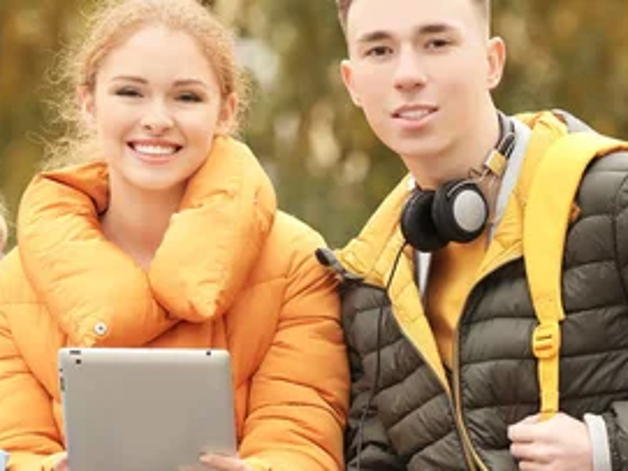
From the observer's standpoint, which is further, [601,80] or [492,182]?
[601,80]

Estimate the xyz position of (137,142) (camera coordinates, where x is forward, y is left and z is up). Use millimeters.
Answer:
(7668, 313, 165)

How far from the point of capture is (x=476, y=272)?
7.13 meters

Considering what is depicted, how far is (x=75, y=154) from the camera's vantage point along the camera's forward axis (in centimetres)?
823

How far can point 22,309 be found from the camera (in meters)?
7.63

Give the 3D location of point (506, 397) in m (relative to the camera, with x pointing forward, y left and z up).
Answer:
(7.00, -0.31, -0.26)

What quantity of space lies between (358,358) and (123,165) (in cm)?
56

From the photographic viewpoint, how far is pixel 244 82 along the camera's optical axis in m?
8.09

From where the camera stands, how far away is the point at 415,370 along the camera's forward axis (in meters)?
7.15

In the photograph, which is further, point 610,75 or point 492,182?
point 610,75

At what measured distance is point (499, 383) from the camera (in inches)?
276

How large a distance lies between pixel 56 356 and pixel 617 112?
7.34m

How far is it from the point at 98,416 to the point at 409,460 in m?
0.64

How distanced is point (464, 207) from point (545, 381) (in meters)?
0.32

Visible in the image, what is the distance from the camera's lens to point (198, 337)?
7.55 metres

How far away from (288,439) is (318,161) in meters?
8.12

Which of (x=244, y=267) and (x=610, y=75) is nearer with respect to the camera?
(x=244, y=267)

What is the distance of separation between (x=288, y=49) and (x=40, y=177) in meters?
7.60

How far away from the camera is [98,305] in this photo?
7.36 meters

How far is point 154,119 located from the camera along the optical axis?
25.0 ft

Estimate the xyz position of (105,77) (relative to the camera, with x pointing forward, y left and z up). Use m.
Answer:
(7.73, 0.37, 0.28)
